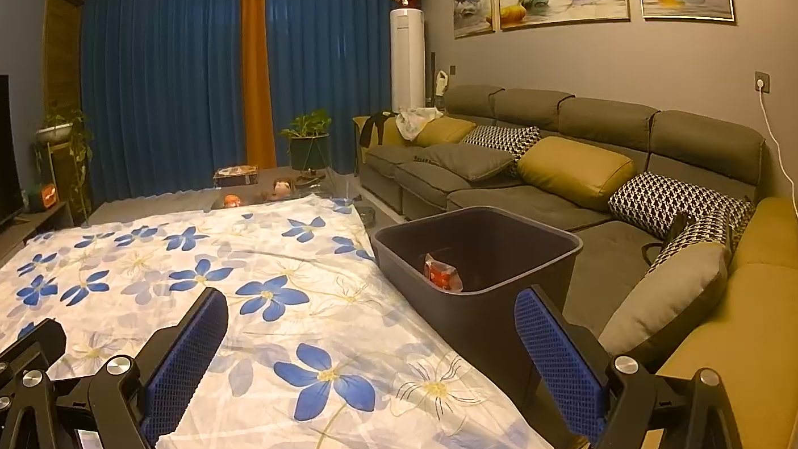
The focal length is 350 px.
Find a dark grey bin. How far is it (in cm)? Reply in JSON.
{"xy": [502, 253], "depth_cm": 55.2}
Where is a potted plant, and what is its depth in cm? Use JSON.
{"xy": [310, 153], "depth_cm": 152.4}
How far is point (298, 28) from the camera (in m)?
3.14
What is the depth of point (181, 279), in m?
0.47
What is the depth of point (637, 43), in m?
1.40
